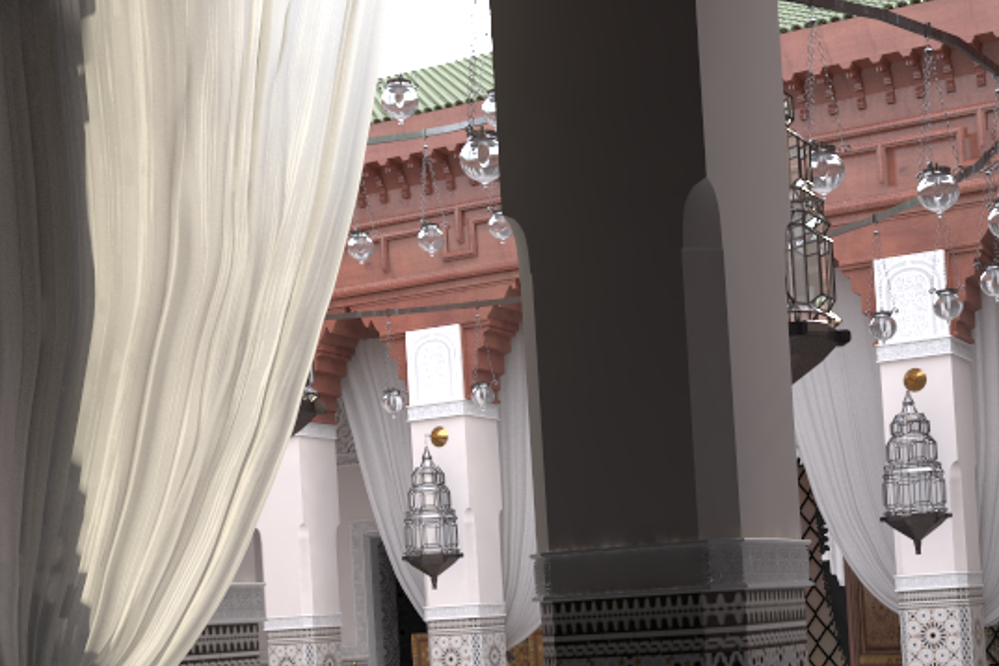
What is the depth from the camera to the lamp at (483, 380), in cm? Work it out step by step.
Edges: (482, 307), (475, 404)
True size parallel to the image plane: about 32.6 cm
Size in the image = sqrt((482 - 475)^2 + (404 - 307)^2) = 97 px
Focal length: about 1650 px
Depth = focal length * true size / size in the image = 1650 * 32.6 / 97 = 554.5 cm
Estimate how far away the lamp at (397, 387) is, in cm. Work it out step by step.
Edges: (395, 308), (394, 413)
True size parallel to the image plane: about 35.8 cm
Size in the image = sqrt((395 - 394)^2 + (413 - 308)^2) = 105 px
Depth = focal length * true size / size in the image = 1650 * 35.8 / 105 = 562.6 cm
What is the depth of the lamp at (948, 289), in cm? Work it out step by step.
Edges: (937, 216), (958, 317)
True size parallel to the image plane: about 27.3 cm
Size in the image = sqrt((958 - 937)^2 + (317 - 216)^2) = 103 px
Depth = focal length * true size / size in the image = 1650 * 27.3 / 103 = 437.3 cm
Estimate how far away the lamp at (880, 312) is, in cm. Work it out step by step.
Edges: (871, 216), (892, 336)
True size parallel to the image plane: about 34.5 cm
Size in the image = sqrt((892 - 871)^2 + (336 - 216)^2) = 122 px
Depth = focal length * true size / size in the image = 1650 * 34.5 / 122 = 466.6 cm
